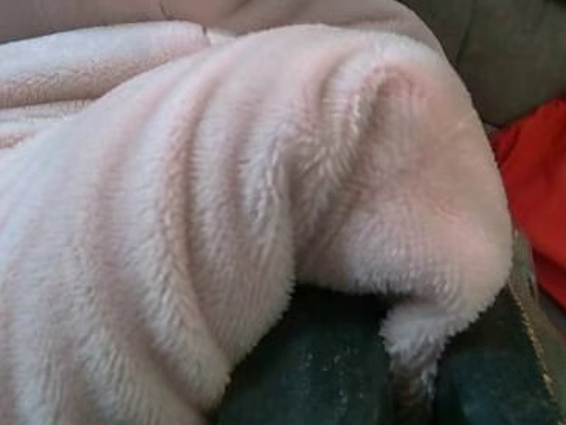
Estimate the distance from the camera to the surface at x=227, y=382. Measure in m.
0.062 metres
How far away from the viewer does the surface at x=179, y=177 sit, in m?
0.061 metres
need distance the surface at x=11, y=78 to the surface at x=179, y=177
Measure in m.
0.057 metres
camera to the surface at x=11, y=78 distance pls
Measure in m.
0.104 metres
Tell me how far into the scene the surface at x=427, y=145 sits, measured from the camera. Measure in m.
0.062 metres
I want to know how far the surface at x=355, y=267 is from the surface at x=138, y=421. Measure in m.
0.025 metres
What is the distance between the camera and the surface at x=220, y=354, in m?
0.062 metres
